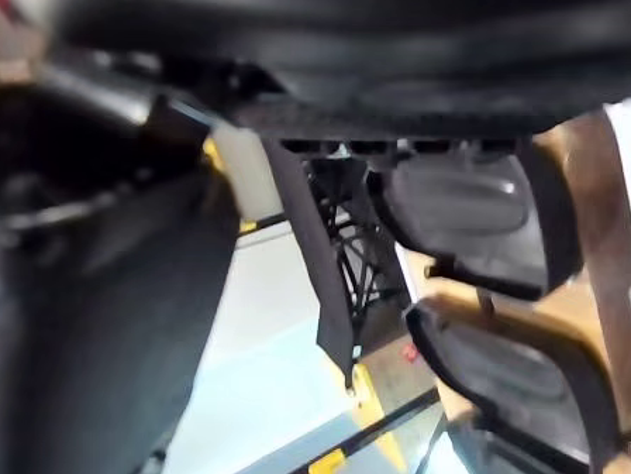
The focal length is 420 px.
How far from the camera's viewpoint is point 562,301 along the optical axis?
35.6cm

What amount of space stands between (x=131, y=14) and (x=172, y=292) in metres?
0.036

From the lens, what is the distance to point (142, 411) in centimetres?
6.7

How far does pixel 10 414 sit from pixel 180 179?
0.032 meters

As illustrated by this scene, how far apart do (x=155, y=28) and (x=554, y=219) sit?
12.77 inches

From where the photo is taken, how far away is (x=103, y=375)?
0.058 m

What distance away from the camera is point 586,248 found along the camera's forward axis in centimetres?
31.8

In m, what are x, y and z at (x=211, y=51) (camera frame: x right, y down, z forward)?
(-0.012, -0.022, 0.053)

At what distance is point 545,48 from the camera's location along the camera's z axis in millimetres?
47

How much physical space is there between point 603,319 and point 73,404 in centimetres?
39.2

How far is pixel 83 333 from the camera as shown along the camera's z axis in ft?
0.175

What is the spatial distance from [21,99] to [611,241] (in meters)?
0.374

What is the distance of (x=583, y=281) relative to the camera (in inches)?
13.20

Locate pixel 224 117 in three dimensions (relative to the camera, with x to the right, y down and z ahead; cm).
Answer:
(-1.3, -1.8, 6.5)

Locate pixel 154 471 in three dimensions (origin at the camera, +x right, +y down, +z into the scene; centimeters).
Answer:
(-2.7, 4.0, 7.6)

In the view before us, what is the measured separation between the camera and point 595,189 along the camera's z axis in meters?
0.301

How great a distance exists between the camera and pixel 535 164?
297 millimetres

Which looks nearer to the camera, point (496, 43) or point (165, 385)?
point (496, 43)

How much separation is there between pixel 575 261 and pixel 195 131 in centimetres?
34.3
